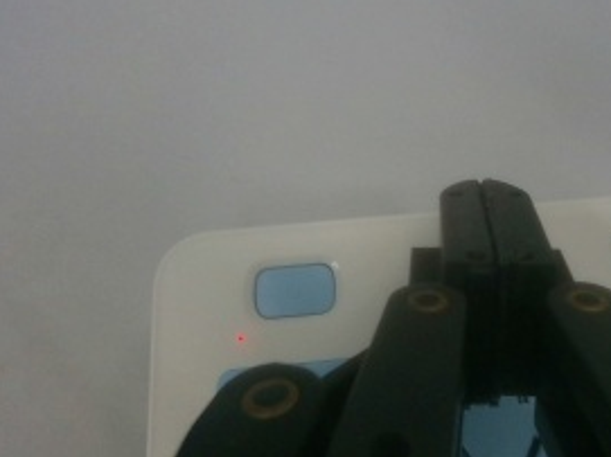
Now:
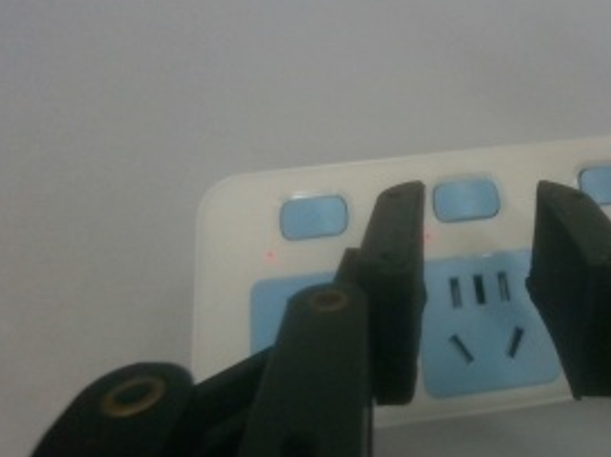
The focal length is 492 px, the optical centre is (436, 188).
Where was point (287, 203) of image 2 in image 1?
[263, 272]
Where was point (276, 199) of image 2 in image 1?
[249, 266]
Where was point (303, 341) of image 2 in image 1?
on the gripper
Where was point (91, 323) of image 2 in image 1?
[40, 385]
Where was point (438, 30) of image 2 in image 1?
[450, 34]
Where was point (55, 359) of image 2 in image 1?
out of view
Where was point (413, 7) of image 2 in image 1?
[421, 4]
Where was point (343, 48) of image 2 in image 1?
[337, 54]
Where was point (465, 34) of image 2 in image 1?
[482, 40]
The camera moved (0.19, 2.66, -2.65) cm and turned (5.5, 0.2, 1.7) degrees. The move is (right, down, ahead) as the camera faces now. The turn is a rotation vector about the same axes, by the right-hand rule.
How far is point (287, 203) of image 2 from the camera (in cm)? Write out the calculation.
Match in image 1: (263, 272)
Lens distortion: small
With the camera's turn undone = (263, 272) rotated by (-5.5, -0.2, -1.7) degrees = (261, 327)
Disparity in y = 327 − 203 = 124 px
Pixels from centre = 327 − 188 = 139 px
Depth = (focal length × move down − pixels from centre × move ahead) ÷ disparity = (492 × 2.66 − 139 × (-2.65)) ÷ 124 = (1308.72 − (-368.35)) ÷ 124 = 1677.07 ÷ 124 = 13.5 cm
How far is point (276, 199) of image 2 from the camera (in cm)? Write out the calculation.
Match in image 1: (249, 266)
Lens distortion: small
With the camera's turn undone = (249, 266) rotated by (-5.5, -0.2, -1.7) degrees = (246, 321)
Disparity in y = 321 − 199 = 122 px
Pixels from centre = 321 − 188 = 133 px
Depth = (focal length × move down − pixels from centre × move ahead) ÷ disparity = (492 × 2.66 − 133 × (-2.65)) ÷ 122 = (1308.72 − (-352.45)) ÷ 122 = 1661.17 ÷ 122 = 13.6 cm
